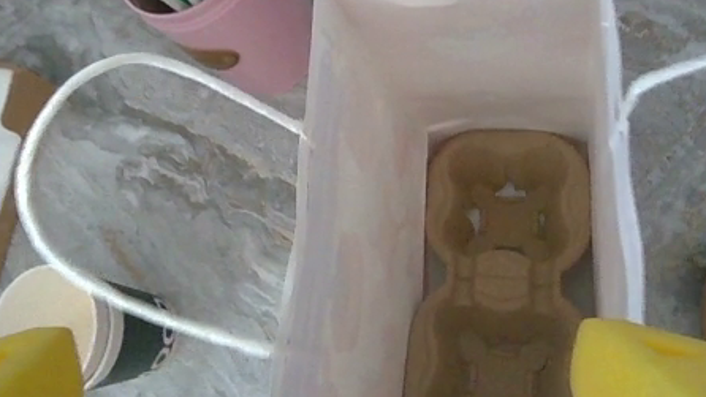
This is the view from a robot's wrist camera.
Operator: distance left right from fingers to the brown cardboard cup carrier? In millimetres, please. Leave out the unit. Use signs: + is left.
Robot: -111
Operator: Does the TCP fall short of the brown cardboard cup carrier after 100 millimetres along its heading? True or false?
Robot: true
